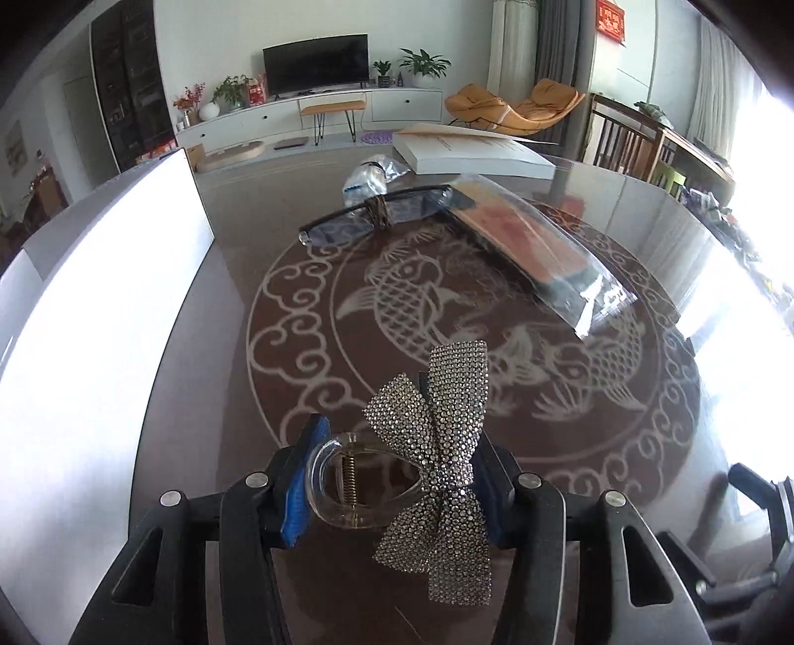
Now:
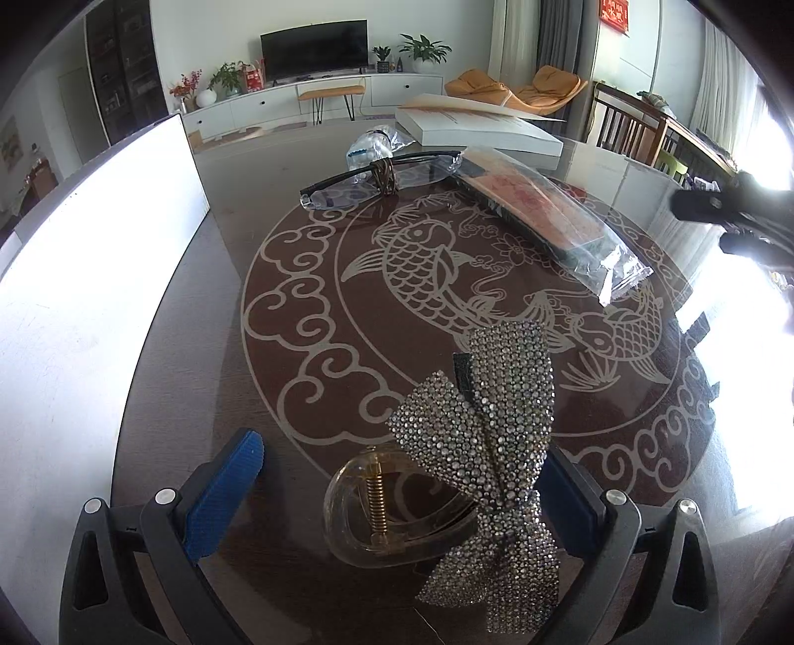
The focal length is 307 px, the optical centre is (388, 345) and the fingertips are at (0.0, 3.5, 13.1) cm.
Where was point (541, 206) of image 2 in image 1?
[526, 238]
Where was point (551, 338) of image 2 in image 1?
[524, 370]
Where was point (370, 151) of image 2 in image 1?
[365, 186]
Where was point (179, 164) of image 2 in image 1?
[185, 201]
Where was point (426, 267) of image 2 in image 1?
[413, 304]
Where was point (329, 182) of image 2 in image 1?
[326, 218]
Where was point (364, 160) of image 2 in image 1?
[359, 196]
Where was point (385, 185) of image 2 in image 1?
[379, 221]
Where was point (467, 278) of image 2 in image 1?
[451, 314]
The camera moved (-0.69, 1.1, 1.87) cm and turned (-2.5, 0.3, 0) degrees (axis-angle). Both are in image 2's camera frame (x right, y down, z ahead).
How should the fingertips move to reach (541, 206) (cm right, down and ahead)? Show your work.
Same point in image 1: (526, 238)
Lens distortion: too large to triangulate
Estimated depth ≈ 19.7 cm
Right of the camera ≈ 11.8 cm
Down from the camera ≈ -10.7 cm
From the fingertips = (right, down, depth) - fingertips = (11.8, -10.7, 19.7) - (0.0, 3.5, 13.1) = (11.8, -14.2, 6.6) cm
Would closing now pinch that exact spot? no
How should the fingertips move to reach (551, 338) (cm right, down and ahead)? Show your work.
Same point in image 1: (524, 370)
Lens distortion: too large to triangulate
Estimated depth ≈ 14.3 cm
Right of the camera ≈ 8.4 cm
Down from the camera ≈ -0.4 cm
From the fingertips = (right, down, depth) - fingertips = (8.4, -0.4, 14.3) - (0.0, 3.5, 13.1) = (8.4, -3.9, 1.2) cm
Would closing now pinch that exact spot? no
